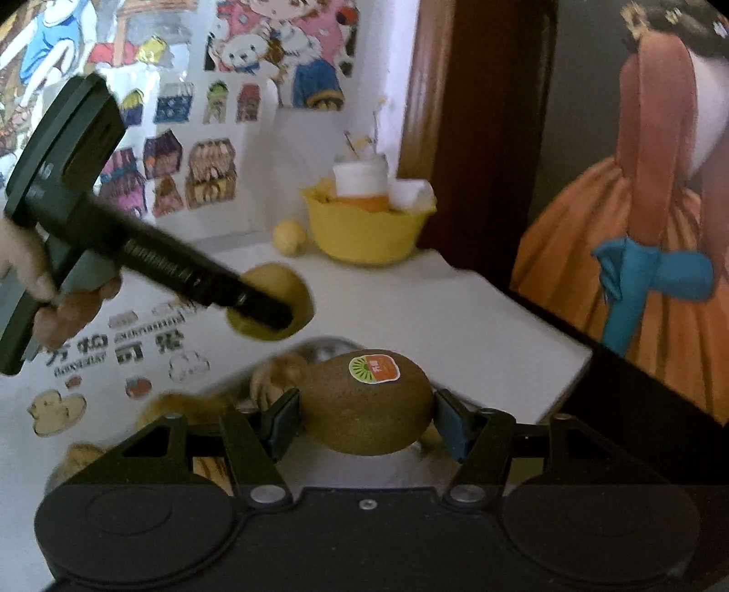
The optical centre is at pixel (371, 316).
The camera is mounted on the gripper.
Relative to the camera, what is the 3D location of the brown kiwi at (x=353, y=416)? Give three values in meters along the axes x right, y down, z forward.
(-0.006, 0.038, 0.122)
